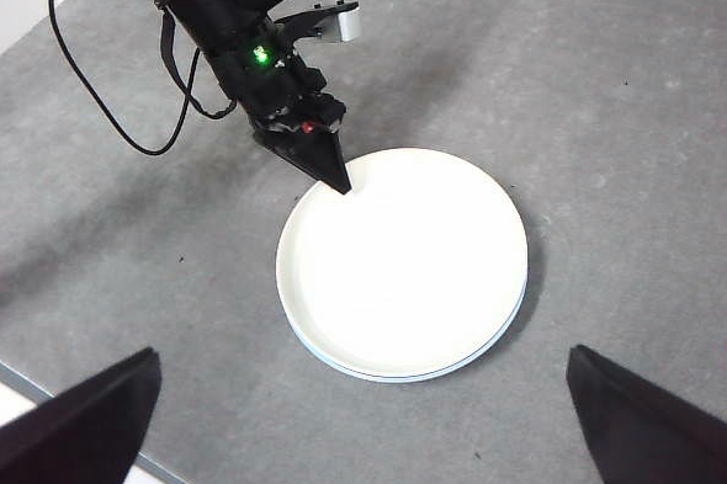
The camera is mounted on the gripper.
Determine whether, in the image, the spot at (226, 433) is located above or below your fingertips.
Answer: below
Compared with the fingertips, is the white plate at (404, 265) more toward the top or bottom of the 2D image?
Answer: top
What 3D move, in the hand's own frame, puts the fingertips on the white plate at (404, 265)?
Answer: right: 3.5 cm; down: 12.5 cm; forward: 32.3 cm
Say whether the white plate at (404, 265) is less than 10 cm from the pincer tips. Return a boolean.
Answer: false
